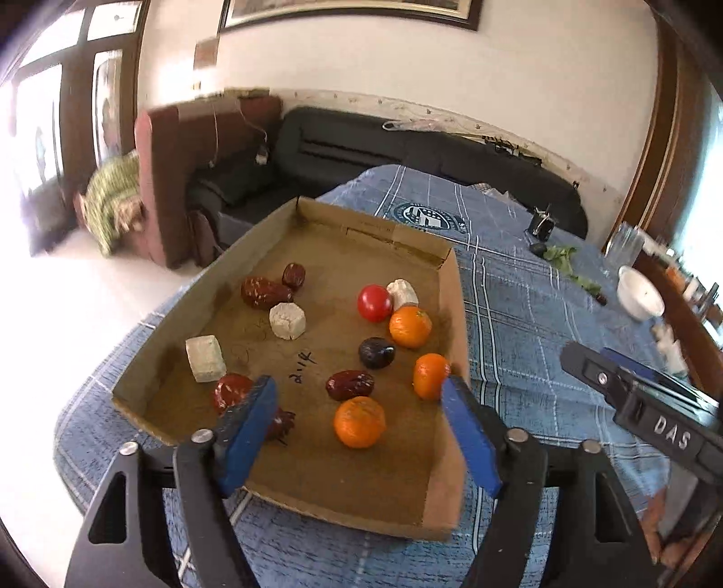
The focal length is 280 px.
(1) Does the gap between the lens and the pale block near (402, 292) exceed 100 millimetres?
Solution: Yep
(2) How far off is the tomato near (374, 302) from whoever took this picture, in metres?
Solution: 0.23 metres
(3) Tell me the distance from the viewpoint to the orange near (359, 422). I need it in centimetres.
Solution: 15 centimetres
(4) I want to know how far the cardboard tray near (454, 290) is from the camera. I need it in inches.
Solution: 10 inches
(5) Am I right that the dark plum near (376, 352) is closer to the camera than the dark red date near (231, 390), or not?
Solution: Nope
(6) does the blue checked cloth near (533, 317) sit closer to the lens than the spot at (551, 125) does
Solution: Yep
